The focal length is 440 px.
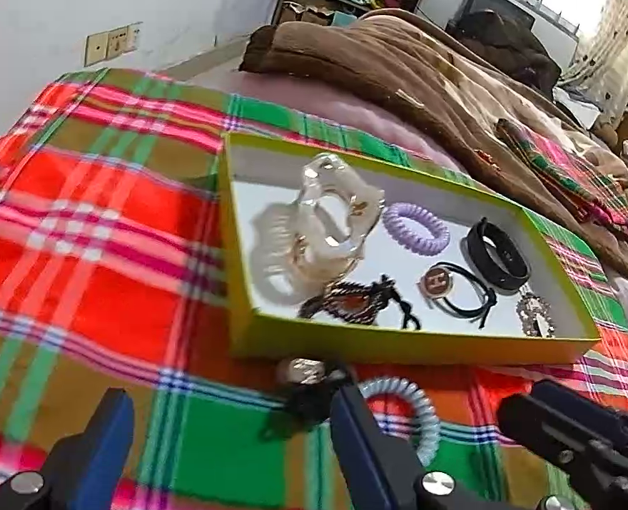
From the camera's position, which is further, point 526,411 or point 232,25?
point 232,25

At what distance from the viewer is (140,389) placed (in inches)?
6.24

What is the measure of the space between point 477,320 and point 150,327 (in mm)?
205

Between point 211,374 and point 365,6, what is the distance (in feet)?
7.705

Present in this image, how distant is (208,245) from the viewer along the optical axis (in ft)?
0.767

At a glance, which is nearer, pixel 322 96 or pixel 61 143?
pixel 61 143

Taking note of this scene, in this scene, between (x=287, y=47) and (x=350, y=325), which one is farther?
(x=287, y=47)

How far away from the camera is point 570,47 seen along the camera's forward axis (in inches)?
84.36

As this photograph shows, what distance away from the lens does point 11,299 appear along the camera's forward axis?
0.156 metres

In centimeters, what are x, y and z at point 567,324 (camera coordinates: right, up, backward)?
(20.7, -5.0, -30.8)

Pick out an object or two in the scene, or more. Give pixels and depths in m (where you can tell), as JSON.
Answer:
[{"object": "coil", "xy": [408, 411], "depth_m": 0.204}, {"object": "black tie", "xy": [308, 393]}]

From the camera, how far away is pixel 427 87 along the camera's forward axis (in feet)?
2.067

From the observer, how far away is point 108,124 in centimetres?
28.1

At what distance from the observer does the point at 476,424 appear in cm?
21.5

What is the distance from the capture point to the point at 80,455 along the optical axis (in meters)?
0.075

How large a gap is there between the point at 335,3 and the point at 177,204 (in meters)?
2.305

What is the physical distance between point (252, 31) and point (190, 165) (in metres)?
1.995

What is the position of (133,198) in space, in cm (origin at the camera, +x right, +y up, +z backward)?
(-10.1, 3.3, -23.2)
